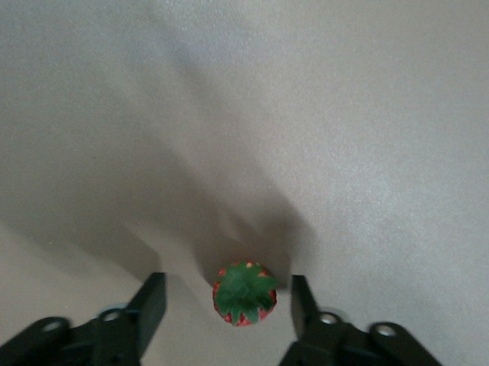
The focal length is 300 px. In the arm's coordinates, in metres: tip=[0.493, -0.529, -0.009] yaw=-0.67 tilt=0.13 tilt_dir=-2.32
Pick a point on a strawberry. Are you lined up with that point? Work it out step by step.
Strawberry: at (244, 293)
Where the gripper would land: (228, 298)
Gap right in the image ≈ 0.010 m
Gap up in the image ≈ 0.012 m
Image right, in the arm's axes = (cos(yaw), sin(yaw)) = (cos(-0.67), sin(-0.67)) = (0.784, -0.621)
Image up, in the arm's axes = (-sin(yaw), cos(yaw)) = (0.621, 0.784)
Move = gap right · image right + gap up · image up = 0.010 · (0.784, -0.621) + 0.012 · (0.621, 0.784) = (0.015, 0.003) m
New position = tip + move = (0.493, -0.529) + (0.015, 0.003) = (0.508, -0.526) m
Distance to move = √(0.015² + 0.003²) = 0.015 m
Lined up (within 0.02 m)? 0.015 < 0.02, so yes
